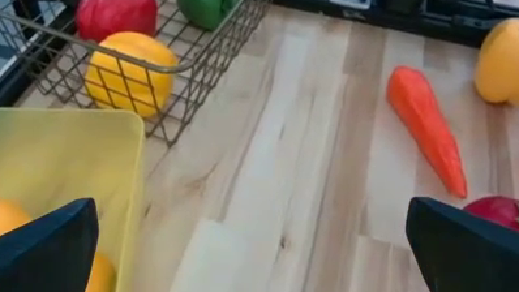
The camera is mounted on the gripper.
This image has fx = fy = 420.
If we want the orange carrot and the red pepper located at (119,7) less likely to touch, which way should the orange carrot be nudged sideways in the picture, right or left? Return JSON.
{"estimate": "right"}
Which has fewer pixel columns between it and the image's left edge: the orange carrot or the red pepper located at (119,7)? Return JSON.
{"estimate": "the red pepper"}
